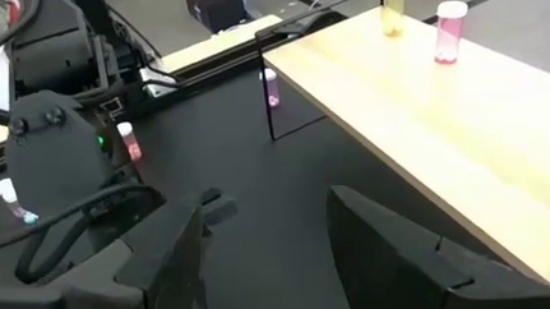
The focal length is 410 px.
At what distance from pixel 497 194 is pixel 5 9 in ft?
9.554

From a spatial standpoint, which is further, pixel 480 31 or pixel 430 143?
pixel 480 31

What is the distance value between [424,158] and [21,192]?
0.311 meters

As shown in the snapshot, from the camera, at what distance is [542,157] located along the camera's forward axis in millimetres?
352

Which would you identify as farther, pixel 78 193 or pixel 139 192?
pixel 139 192

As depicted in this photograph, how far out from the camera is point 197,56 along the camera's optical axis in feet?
2.795

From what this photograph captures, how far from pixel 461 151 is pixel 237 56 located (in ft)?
1.728

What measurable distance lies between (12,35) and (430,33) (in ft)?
1.496

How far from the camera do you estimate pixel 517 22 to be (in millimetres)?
2462

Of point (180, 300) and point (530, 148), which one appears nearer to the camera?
point (180, 300)

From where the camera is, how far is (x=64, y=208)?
0.243 meters

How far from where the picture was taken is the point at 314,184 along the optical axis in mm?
558

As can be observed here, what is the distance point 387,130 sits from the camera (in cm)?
40.0

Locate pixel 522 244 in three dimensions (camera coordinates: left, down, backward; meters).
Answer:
(-0.163, 0.059, -0.300)

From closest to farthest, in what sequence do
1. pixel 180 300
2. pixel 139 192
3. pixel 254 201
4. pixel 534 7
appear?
1. pixel 180 300
2. pixel 139 192
3. pixel 254 201
4. pixel 534 7

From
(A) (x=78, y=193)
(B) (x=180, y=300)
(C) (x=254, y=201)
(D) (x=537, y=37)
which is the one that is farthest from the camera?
(D) (x=537, y=37)

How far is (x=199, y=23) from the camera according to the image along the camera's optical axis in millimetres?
2937

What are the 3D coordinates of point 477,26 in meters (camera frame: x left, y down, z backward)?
(-1.162, -0.748, -2.500)

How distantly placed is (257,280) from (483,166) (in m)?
0.253

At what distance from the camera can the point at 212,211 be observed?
35.3 centimetres

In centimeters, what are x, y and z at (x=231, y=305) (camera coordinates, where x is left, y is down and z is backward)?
(4.8, 16.0, -44.4)

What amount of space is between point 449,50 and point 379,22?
0.126m

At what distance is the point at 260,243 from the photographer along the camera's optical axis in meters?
0.499
